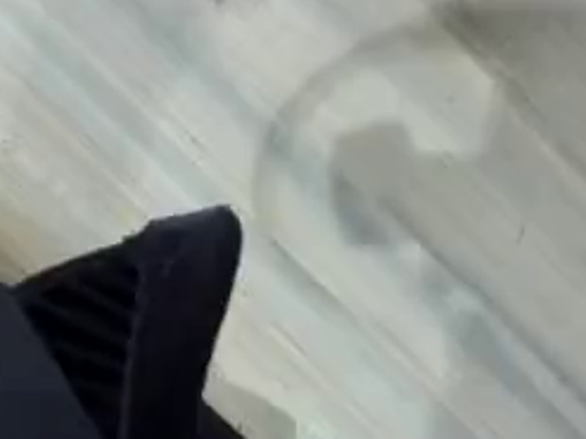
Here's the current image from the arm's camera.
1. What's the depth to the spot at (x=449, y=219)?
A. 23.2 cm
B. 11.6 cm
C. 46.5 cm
C
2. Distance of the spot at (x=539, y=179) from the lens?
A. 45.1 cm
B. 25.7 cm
A
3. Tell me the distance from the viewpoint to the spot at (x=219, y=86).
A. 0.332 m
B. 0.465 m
B
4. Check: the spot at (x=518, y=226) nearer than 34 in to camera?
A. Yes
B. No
A
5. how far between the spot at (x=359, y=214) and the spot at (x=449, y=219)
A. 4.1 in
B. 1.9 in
B
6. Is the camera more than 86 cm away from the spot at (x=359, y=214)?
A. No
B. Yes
A
